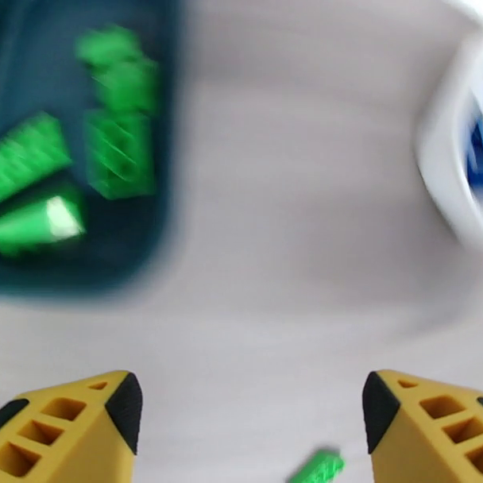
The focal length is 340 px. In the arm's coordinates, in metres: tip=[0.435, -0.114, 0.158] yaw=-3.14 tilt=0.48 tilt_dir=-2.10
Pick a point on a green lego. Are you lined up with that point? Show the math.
Green lego: at (33, 152)
Going straight down, the gripper lands at: (190, 288)
Gap right in the picture ≈ -0.106 m
Gap up in the picture ≈ 0.092 m
Picture right, in the arm's axes = (cos(yaw), sin(yaw)) = (cos(-3.14), sin(-3.14)) = (-1.000, -0.002)
Picture up, in the arm's axes = (-sin(yaw), cos(yaw)) = (0.002, -1.000)
Move = gap right × picture right + gap up × picture up = -0.106 × (-1.000, -0.002) + 0.092 × (0.002, -1.000) = (0.106, -0.092) m
New position = tip + move = (0.435, -0.114) + (0.106, -0.092) = (0.541, -0.206) m
Length of the move = √(0.106² + (-0.092)²) = 0.140 m
Lined up (within 0.02 m)? 0.140 ≥ 0.02, so no
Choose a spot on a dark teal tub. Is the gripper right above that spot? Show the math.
Dark teal tub: at (13, 69)
Going straight down, the gripper lands at: (190, 288)
Gap right in the picture ≈ -0.141 m
Gap up in the picture ≈ 0.161 m
Picture right, in the arm's axes = (cos(yaw), sin(yaw)) = (cos(-3.14), sin(-3.14)) = (-1.000, -0.002)
Picture up, in the arm's axes = (-sin(yaw), cos(yaw)) = (0.002, -1.000)
Move = gap right × picture right + gap up × picture up = -0.141 × (-1.000, -0.002) + 0.161 × (0.002, -1.000) = (0.141, -0.161) m
New position = tip + move = (0.435, -0.114) + (0.141, -0.161) = (0.576, -0.275) m
Length of the move = √(0.141² + (-0.161)²) = 0.214 m
Lined up (within 0.02 m)? 0.214 ≥ 0.02, so no
